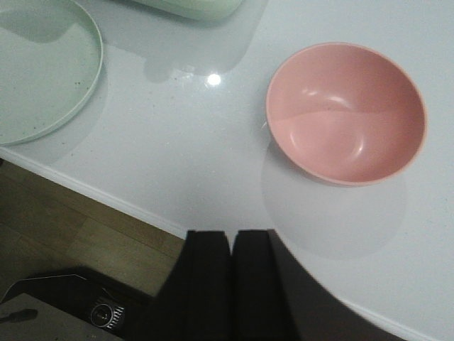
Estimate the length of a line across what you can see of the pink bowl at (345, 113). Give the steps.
Real size ≈ 13.2 cm
Edges: (278, 69), (412, 158)
Size in pixels = √((412 - 278)² + (158 - 69)²) = 161 px
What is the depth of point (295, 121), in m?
0.340
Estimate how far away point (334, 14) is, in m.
0.406
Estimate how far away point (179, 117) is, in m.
0.354
